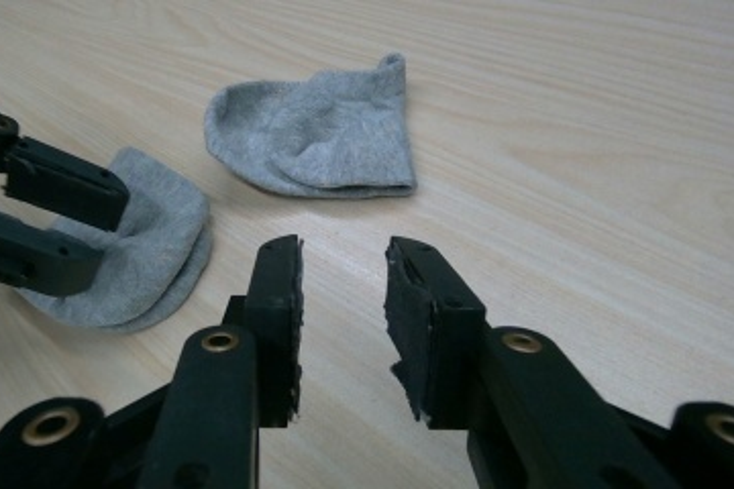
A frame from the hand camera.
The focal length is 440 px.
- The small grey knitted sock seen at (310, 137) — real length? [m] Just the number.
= 0.089
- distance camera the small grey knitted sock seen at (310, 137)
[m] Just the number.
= 0.208
